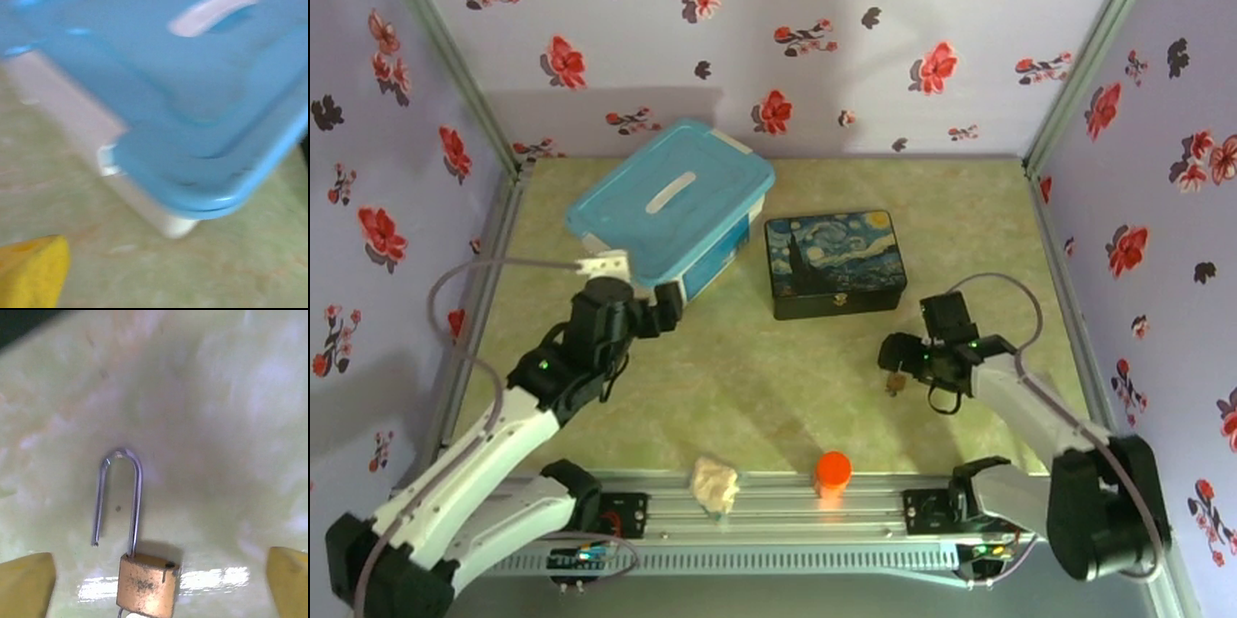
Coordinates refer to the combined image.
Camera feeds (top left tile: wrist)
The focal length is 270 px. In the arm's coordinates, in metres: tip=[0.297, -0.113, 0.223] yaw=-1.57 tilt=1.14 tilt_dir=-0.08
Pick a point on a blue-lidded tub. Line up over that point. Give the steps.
Blue-lidded tub: at (201, 110)
Where the gripper would land: (161, 300)
Gap right in the picture ≈ 0.007 m
Gap up in the picture ≈ 0.087 m
Picture right, in the arm's axes = (cos(yaw), sin(yaw)) = (cos(-1.57), sin(-1.57)) = (0.001, -1.000)
Picture up, in the arm's axes = (-sin(yaw), cos(yaw)) = (1.000, 0.001)
Move = gap right × picture right + gap up × picture up = 0.007 × (0.001, -1.000) + 0.087 × (1.000, 0.001) = (0.087, -0.007) m
Target = tip + move = (0.297, -0.113) + (0.087, -0.007) = (0.384, -0.120) m
Length of the move = √(0.087² + (-0.007)²) = 0.087 m
Lined up already (within 0.02 m)? 0.087 ≥ 0.02, so no
